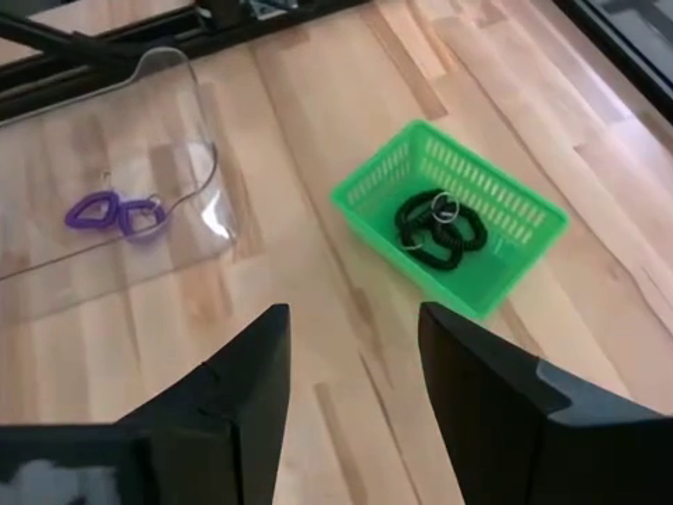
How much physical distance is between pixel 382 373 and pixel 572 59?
39.5 cm

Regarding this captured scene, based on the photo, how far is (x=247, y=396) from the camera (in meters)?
0.065

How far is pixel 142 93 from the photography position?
523mm

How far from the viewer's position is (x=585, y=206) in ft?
1.361

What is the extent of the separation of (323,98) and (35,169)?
12.74 inches

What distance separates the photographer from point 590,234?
0.403m

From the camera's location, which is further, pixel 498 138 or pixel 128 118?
pixel 128 118

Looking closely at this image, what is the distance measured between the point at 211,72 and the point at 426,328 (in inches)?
20.22

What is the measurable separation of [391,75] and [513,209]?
219 mm

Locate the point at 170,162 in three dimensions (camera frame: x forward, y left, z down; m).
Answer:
(0.474, 0.175, -0.095)

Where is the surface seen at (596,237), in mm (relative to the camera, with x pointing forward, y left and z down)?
(401, -225, -13)

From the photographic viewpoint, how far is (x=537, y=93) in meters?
0.477

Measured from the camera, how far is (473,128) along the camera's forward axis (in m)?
0.464

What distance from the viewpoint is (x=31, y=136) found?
50.6 centimetres

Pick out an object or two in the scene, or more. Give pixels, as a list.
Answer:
- clear tray (204, 140)

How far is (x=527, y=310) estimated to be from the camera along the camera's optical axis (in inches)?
14.86

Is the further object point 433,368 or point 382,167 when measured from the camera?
point 382,167

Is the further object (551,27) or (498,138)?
(551,27)
